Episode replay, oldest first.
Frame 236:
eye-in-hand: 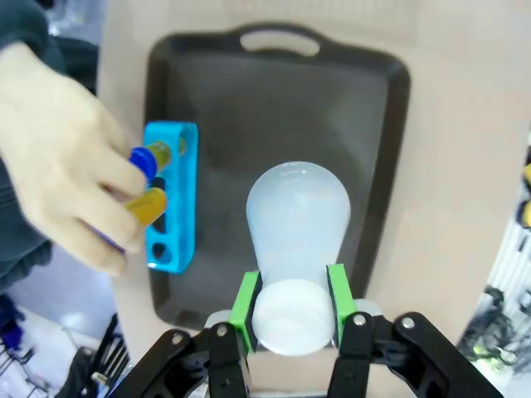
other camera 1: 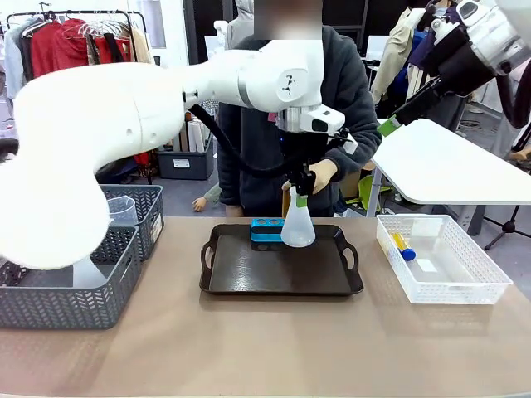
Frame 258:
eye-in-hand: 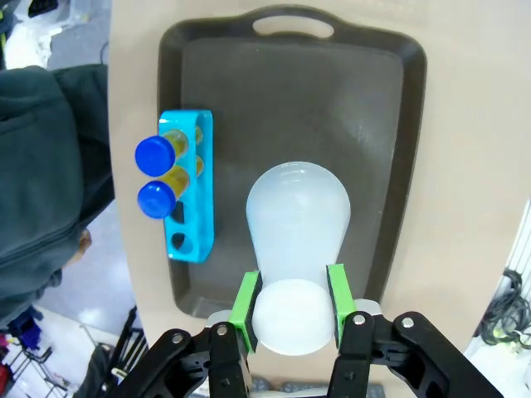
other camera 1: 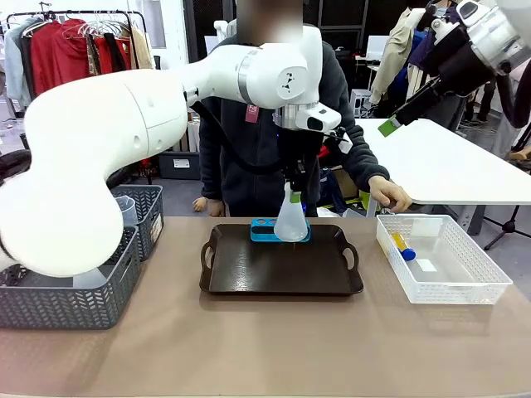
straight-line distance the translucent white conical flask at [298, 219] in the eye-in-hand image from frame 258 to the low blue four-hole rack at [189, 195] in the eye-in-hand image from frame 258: 0.16 meters
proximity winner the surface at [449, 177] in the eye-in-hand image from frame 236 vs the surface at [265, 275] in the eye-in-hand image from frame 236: the surface at [265, 275] in the eye-in-hand image from frame 236
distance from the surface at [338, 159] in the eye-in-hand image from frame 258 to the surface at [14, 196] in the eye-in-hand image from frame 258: 0.40 meters
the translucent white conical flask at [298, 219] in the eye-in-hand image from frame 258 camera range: 0.18 meters
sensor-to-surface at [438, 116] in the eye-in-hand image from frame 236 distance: 0.31 meters
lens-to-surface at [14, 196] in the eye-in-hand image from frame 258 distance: 0.28 meters
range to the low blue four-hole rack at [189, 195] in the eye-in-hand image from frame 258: 0.31 meters
